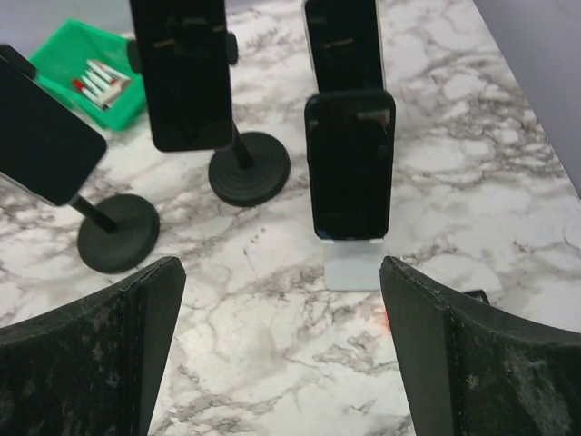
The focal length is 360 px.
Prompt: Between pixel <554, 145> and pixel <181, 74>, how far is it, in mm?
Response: 449 mm

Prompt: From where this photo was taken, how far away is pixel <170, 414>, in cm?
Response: 37.8 cm

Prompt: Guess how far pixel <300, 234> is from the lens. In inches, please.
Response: 17.2 in

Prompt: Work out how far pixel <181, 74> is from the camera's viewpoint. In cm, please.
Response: 28.7 cm

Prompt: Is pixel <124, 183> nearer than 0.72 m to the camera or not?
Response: Yep

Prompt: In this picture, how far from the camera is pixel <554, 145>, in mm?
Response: 443 mm

